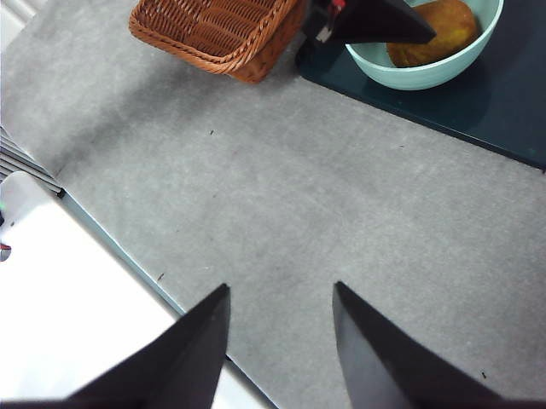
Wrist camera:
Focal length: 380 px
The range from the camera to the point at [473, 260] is 275 mm.
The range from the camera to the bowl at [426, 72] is 284 mm.
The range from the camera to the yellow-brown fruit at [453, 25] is 294 mm.
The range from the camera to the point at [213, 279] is 343 mm.
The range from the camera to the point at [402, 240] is 298 mm.
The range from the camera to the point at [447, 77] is 296 mm.
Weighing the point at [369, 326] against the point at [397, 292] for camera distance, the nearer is the point at [369, 326].
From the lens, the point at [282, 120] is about 383 mm away.
